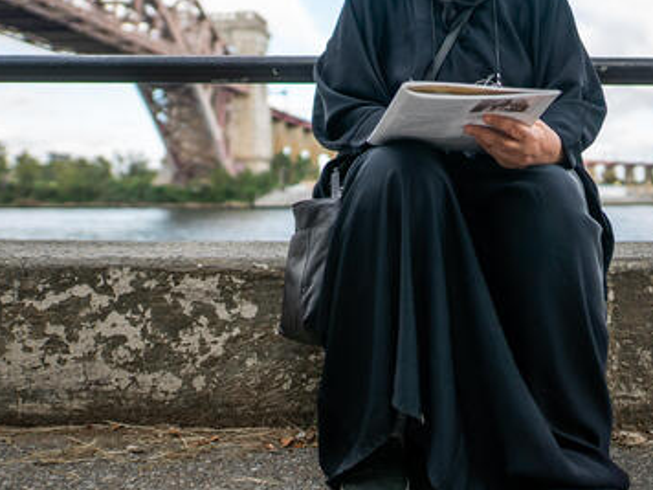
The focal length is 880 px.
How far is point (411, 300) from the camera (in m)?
1.393
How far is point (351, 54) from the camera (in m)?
1.585
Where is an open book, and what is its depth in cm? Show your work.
Location: (453, 111)
Edge pixels: (376, 125), (556, 96)
Size in pixels = √((556 - 376)² + (125 - 96)²) = 182 px
Physical size ≈ 26.8 cm
Depth = focal length · physical size / size in pixels = 880 · 26.8 / 182 = 129.6 cm
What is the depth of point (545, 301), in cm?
142.0
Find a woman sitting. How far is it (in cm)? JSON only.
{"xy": [463, 232], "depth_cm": 142.7}
